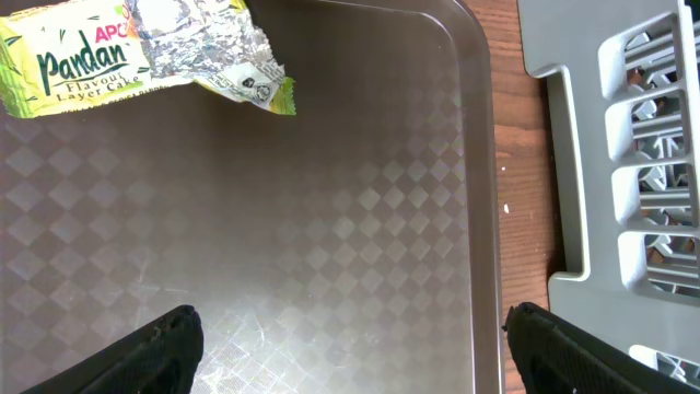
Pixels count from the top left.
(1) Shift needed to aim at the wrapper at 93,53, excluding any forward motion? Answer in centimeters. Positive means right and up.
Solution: (-13.5, 5.9)
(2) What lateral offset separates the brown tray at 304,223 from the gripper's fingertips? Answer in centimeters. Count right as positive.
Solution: -2.9
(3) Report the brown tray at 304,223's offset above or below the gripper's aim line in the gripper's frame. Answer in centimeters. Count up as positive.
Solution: -4.0
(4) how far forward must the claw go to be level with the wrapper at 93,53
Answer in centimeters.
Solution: 12.7
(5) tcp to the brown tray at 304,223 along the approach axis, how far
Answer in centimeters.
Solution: 12.0
